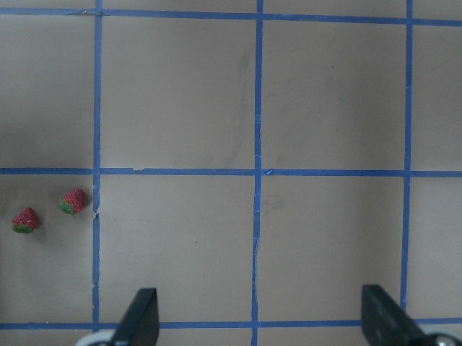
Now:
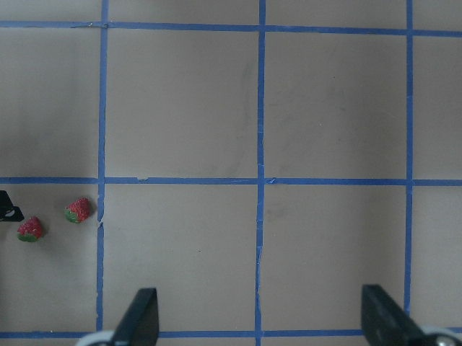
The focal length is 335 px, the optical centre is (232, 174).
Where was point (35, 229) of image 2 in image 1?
[29, 220]
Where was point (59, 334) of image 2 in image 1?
[55, 325]
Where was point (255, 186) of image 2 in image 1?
[253, 177]
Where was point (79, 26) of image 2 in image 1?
[73, 13]
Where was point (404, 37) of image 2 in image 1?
[404, 26]
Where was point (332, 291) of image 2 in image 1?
[329, 282]
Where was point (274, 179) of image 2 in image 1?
[272, 170]
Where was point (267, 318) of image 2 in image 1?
[264, 309]
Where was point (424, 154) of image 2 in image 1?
[423, 145]
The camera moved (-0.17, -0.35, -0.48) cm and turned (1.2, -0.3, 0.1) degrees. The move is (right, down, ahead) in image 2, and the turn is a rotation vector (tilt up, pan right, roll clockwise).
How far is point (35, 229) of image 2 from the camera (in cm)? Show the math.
Match in image 1: (29, 220)
Lens distortion: small
Corrected for the turn = (29, 220) rotated by (-1.2, 0.3, -0.1) degrees = (31, 227)
Parallax in x = 31 - 35 = -4 px, too small to triangulate
Depth by eye ≈ 48.6 cm
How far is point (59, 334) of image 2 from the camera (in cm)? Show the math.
Match in image 1: (55, 325)
Lens distortion: small
Corrected for the turn = (55, 325) rotated by (-1.2, 0.3, -0.1) degrees = (56, 333)
Parallax in x = 56 - 59 = -3 px, too small to triangulate
Depth by eye ≈ 51.0 cm
